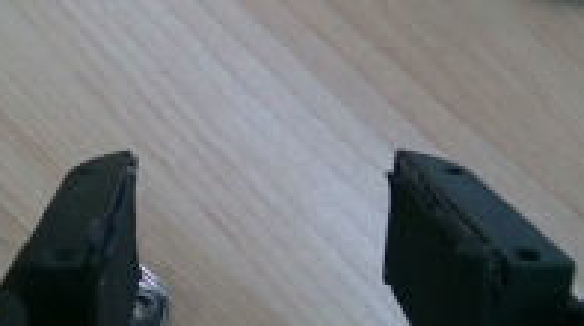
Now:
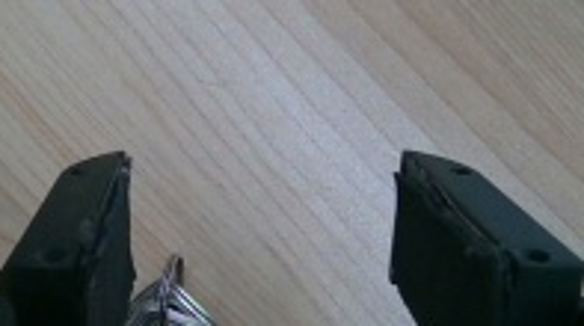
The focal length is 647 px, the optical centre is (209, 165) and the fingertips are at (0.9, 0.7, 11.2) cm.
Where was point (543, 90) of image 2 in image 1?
[452, 64]
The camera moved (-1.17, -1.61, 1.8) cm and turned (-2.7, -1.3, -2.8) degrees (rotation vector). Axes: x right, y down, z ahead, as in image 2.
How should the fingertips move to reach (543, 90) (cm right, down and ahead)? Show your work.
In image 1: (452, 64)
Lens distortion: small
With the camera's turn undone = (452, 64) rotated by (2.7, 1.3, 2.8) degrees = (476, 44)
Parallax in x = 476 - 543 = -67 px
Pixels from centre = 476 - 209 = 267 px
Depth = (focal length × move right - pixels from centre × move ahead) / parallax = (647 × (-1.17) - 267 × 1.8) / (-67) = (-756.99 - 480.6) / (-67) = -1237.59 / (-67) = 18.5 cm
Right of the camera = (x - centre x) × depth / focal length = (543 - 209) × 18.5 / 647 = 9.6 cm
Down from the camera = (y - centre y) × depth / focal length = (90 - 165) × 18.5 / 647 = -2.1 cm
From the fingertips = (right, down, depth) - fingertips = (9.6, -2.1, 18.5) - (0.9, 0.7, 11.2) = (8.7, -2.8, 7.3) cm
If I closed now, would that point be between the fingertips? no
